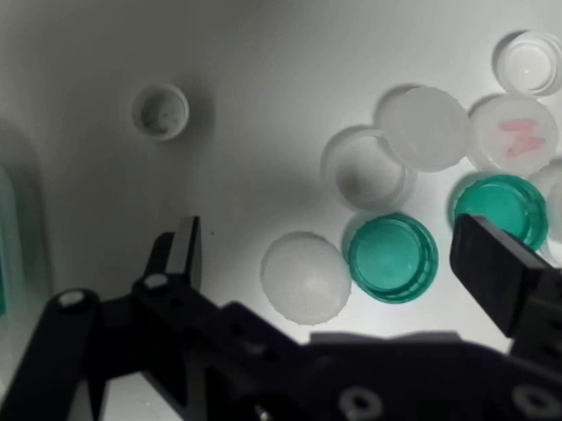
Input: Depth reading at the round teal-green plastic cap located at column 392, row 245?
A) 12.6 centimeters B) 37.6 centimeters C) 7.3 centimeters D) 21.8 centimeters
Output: D)
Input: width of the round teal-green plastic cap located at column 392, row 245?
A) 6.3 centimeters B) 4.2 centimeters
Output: B)
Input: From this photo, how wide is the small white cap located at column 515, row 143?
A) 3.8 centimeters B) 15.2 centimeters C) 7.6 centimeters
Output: A)
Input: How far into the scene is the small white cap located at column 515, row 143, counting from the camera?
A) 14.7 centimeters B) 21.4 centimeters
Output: B)
